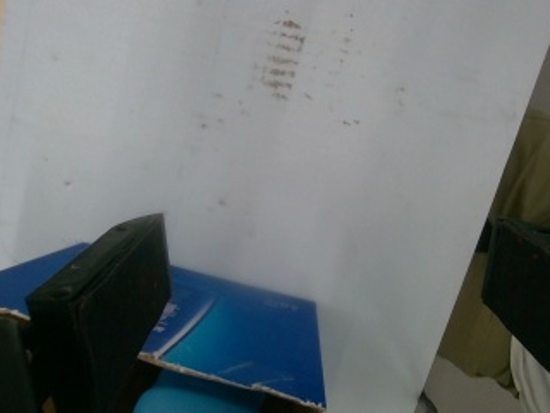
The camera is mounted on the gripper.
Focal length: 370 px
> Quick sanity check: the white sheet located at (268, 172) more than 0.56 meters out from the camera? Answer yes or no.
no
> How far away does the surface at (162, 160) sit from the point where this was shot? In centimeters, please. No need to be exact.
37 centimeters or so.
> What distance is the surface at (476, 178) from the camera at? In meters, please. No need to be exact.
0.36 meters, roughly.
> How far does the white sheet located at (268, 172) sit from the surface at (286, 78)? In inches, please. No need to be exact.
They're about 4 inches apart.
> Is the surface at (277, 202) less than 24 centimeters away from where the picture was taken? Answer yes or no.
no
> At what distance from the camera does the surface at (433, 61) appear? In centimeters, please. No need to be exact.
Roughly 34 centimeters from the viewpoint.
